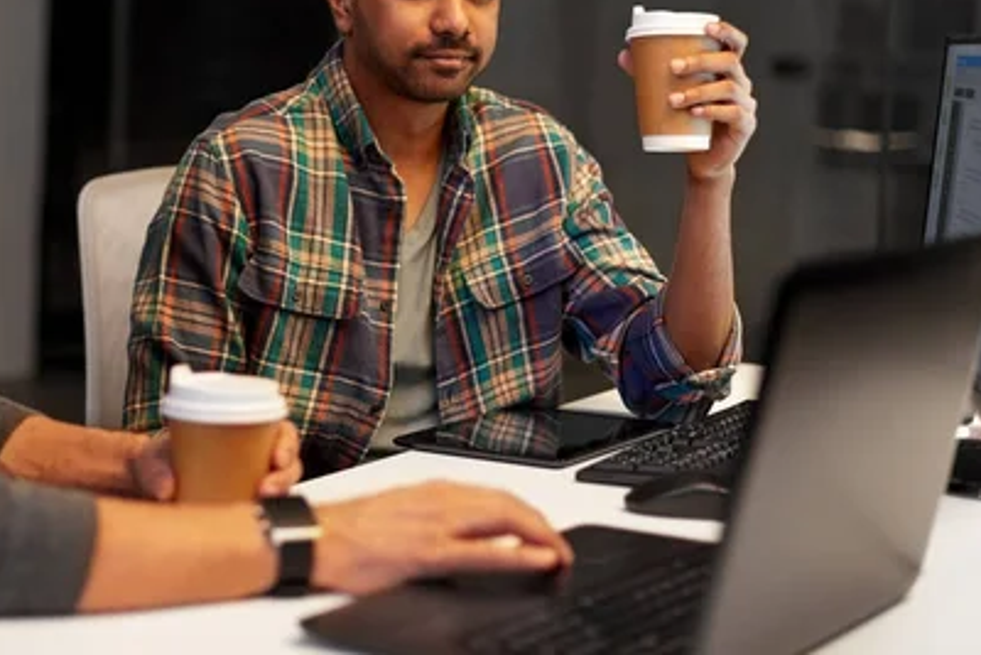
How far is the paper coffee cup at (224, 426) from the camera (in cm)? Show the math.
Opposite edges: (222, 372), (222, 504)
Actual size ≈ 9.7 cm
Apparent size = 504 - 372 = 132 px
Focal length ≈ 1720 px
Depth = focal length * actual size / apparent size = 1720 * 9.7 / 132 = 126.4 cm
